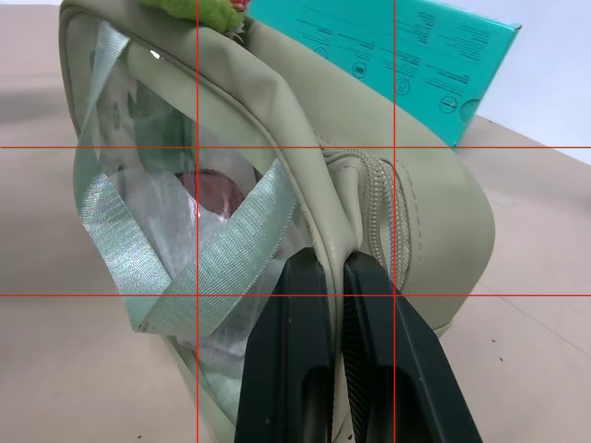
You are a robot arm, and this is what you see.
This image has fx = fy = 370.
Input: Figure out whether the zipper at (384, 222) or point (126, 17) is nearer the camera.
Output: the zipper at (384, 222)
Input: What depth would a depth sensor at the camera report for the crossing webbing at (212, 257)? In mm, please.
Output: 110 millimeters
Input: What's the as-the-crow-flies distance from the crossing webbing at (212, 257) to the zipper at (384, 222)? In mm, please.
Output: 53 millimeters
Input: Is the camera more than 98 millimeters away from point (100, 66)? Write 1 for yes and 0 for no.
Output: 1
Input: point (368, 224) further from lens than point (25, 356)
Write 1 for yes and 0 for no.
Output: 0
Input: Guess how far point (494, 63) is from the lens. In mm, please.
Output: 342 millimeters
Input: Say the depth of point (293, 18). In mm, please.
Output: 430 millimeters
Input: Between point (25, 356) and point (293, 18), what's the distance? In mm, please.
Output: 419 millimeters
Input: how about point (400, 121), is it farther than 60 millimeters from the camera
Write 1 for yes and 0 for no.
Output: 1
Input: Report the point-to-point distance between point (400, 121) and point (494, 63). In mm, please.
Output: 281 millimeters
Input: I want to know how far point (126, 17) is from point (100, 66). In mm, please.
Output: 29 millimeters
